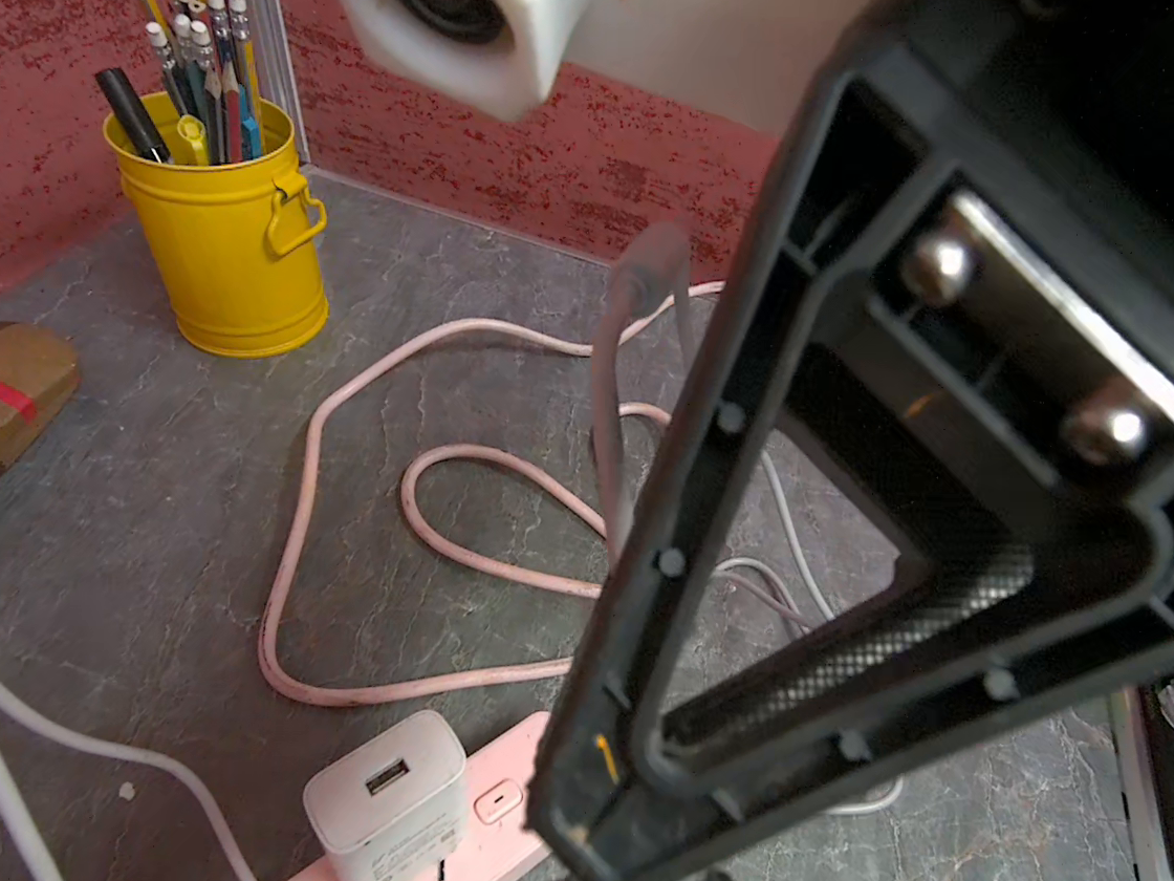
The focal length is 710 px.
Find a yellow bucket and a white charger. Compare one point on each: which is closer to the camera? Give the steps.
Yellow bucket: pixel (232, 221), depth ≈ 38.9 cm
White charger: pixel (385, 802), depth ≈ 21.6 cm
Compare the depths: 21.6 < 38.9
Answer: white charger
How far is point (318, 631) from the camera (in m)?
0.34
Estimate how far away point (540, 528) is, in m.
0.40
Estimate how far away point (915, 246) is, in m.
0.07
